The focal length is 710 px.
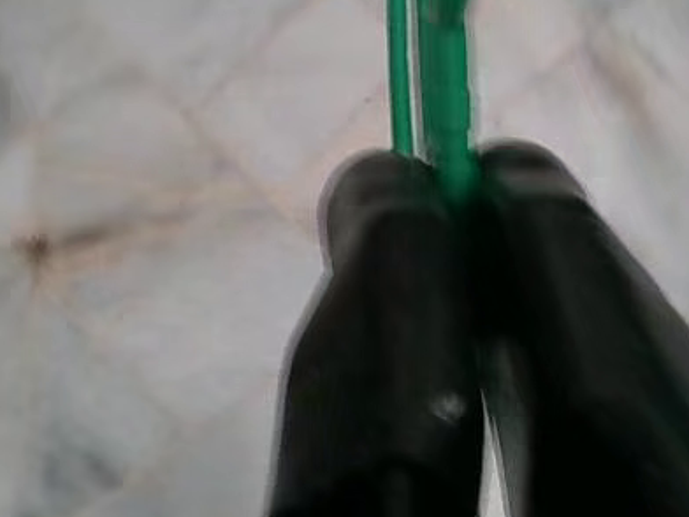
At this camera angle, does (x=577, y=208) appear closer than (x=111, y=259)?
Yes

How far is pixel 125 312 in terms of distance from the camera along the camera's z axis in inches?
29.74

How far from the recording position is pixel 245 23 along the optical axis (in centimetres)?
85.6

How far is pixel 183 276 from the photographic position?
76.6 cm

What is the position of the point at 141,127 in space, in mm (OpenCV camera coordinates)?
(-237, -153, 821)

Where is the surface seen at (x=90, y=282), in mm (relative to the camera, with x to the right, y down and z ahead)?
(-271, 25, 766)

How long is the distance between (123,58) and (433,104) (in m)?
0.839

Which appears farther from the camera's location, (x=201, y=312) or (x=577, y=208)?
(x=201, y=312)

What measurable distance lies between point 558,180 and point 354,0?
0.848 meters

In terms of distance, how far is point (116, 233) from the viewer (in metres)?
0.782

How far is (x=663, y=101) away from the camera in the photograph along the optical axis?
835 millimetres

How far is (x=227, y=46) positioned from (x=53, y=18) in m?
0.220

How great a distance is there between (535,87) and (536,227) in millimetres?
820

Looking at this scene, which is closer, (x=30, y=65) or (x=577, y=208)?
(x=577, y=208)

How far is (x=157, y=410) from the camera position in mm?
728

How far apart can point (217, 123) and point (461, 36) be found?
76.9 cm

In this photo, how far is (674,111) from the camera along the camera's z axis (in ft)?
2.733

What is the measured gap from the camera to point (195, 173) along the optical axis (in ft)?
2.636

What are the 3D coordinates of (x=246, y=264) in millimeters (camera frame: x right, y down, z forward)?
(-105, 6, 771)

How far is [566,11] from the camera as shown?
0.864 meters

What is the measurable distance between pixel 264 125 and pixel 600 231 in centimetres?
77.3
